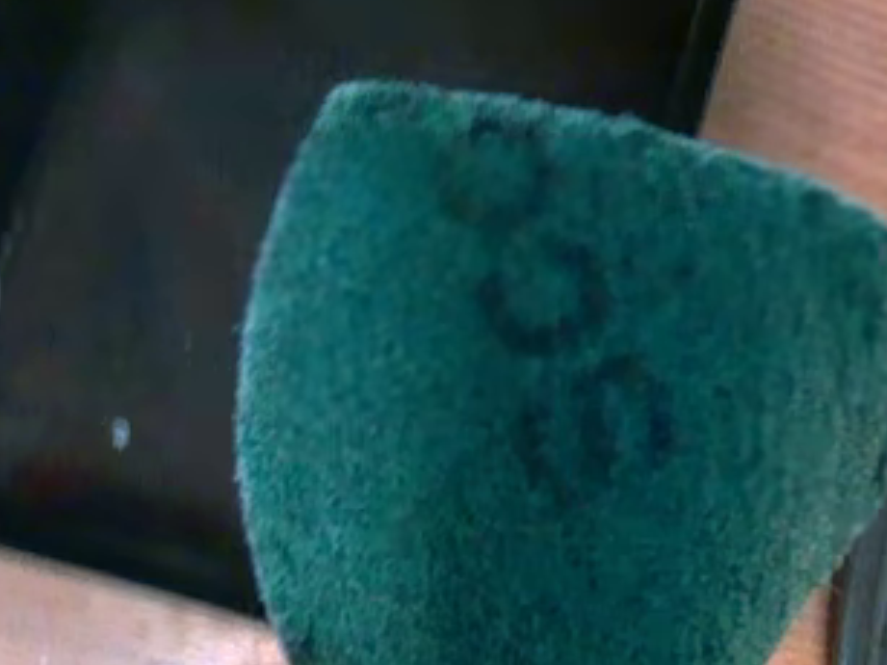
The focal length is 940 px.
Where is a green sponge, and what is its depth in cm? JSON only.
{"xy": [608, 357], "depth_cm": 6.2}
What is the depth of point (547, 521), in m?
0.063
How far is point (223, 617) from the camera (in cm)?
26.1
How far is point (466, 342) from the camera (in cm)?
6.3
